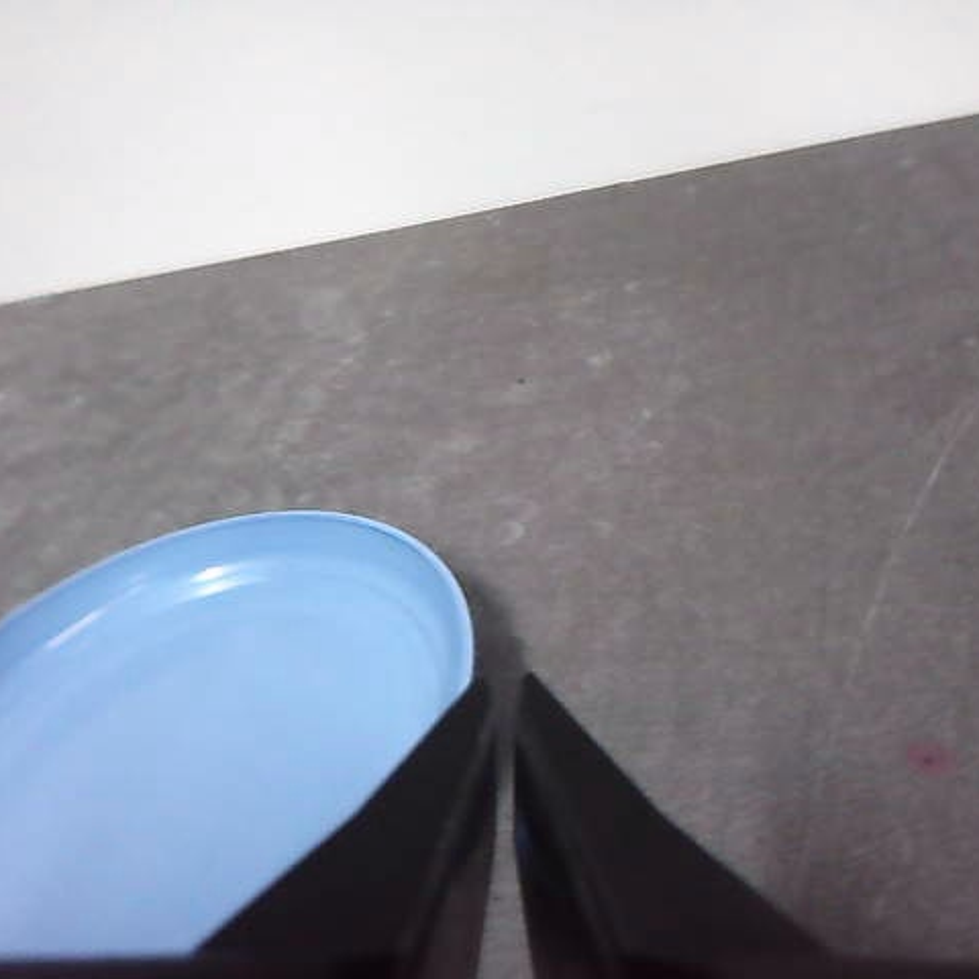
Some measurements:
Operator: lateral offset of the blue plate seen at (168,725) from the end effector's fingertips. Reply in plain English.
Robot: Lining my fingers up with the blue plate takes a sideways move of 4.5in left.
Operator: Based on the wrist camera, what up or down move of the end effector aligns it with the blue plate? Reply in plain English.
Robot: In the gripper's frame, the blue plate sits relative to its pointing line, up or down, at 4.6in down.
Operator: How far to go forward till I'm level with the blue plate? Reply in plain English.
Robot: Moving straight along its axis, the tool tip reaches the level of the blue plate after 6.3in.
